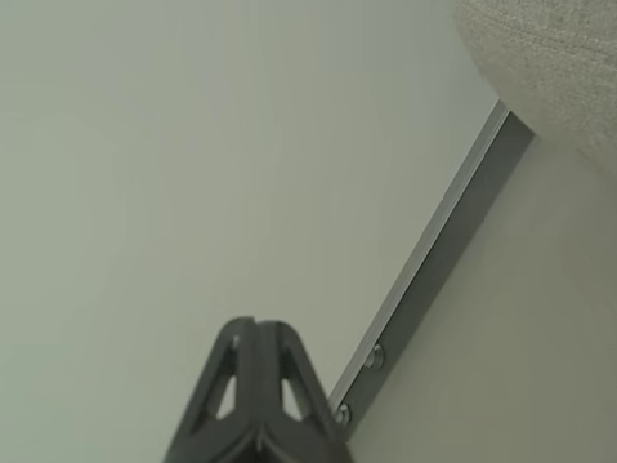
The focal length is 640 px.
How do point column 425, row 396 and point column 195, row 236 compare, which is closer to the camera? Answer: Point column 195, row 236 is closer.
